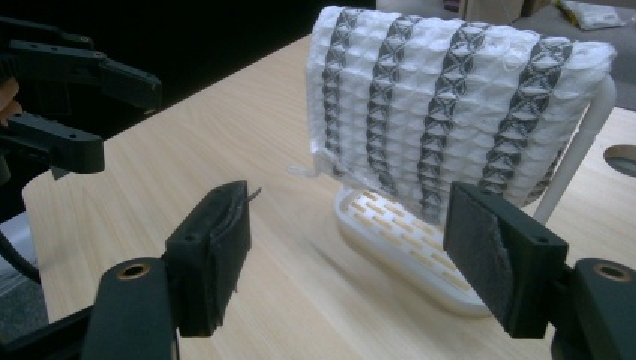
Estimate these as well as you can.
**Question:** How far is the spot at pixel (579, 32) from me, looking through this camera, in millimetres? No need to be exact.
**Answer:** 1664 millimeters

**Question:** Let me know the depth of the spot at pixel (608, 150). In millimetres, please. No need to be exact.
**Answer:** 338 millimeters

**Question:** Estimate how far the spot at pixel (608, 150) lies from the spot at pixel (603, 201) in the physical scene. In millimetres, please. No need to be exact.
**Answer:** 78 millimeters

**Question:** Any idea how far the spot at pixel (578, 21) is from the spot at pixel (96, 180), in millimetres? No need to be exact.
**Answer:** 2239 millimeters

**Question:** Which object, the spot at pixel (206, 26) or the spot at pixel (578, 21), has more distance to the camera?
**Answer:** the spot at pixel (578, 21)

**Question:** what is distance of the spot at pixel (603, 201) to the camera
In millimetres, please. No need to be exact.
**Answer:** 296 millimeters

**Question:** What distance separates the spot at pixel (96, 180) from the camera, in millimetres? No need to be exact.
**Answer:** 438 millimeters

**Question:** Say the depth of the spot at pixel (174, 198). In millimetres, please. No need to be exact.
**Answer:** 389 millimeters

